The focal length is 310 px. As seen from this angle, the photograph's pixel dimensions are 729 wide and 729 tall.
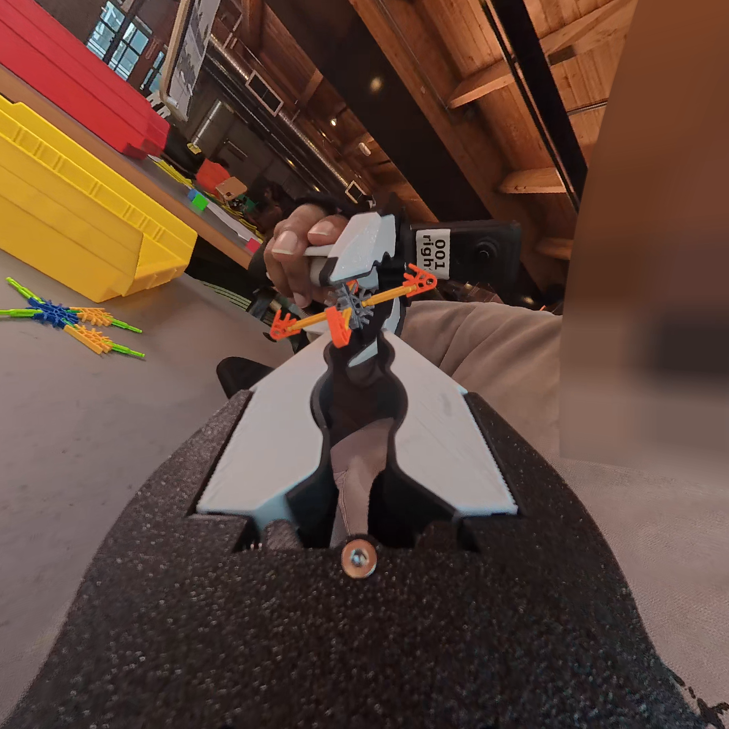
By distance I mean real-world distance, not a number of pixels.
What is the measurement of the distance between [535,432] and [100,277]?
1.525ft

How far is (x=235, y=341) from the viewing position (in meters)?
0.528

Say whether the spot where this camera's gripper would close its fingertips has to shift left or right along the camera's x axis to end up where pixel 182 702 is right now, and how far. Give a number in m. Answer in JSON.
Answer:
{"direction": "left", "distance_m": 0.023}

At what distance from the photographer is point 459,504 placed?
6.5 cm

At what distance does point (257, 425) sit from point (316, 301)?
19.9 cm

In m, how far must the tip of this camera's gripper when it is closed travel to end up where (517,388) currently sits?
0.210

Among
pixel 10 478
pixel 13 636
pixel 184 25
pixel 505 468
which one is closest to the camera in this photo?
pixel 505 468

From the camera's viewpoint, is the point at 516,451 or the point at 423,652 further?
the point at 516,451

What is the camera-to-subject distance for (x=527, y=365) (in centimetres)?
31.0

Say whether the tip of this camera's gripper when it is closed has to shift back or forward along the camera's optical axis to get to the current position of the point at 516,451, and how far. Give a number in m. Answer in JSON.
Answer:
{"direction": "back", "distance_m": 0.076}

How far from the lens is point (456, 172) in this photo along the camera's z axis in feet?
12.716

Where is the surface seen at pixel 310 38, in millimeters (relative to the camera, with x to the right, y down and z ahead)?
(-536, -3228, 3032)

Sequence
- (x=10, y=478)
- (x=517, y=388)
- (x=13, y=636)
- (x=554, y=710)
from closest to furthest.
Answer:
(x=554, y=710) → (x=13, y=636) → (x=10, y=478) → (x=517, y=388)

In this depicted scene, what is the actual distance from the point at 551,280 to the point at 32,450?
232.96 inches

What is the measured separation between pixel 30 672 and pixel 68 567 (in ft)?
0.135

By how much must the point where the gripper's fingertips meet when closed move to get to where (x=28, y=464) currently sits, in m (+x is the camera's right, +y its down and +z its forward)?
(-0.196, 0.073, 0.026)

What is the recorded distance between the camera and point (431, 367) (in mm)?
108

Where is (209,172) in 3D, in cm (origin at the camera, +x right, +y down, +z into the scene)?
(-144.6, -178.8, 284.4)

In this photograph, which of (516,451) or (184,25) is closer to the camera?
(516,451)

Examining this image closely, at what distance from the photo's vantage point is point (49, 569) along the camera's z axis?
0.489 feet

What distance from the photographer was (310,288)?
23.9 centimetres

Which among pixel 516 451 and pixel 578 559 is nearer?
pixel 578 559

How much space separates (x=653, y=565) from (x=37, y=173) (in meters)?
0.566

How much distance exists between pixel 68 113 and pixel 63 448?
635 mm

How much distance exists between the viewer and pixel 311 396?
9.4 centimetres

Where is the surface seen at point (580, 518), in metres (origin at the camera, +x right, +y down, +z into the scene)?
(0.044, 0.031, 0.063)

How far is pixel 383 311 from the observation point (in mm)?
188
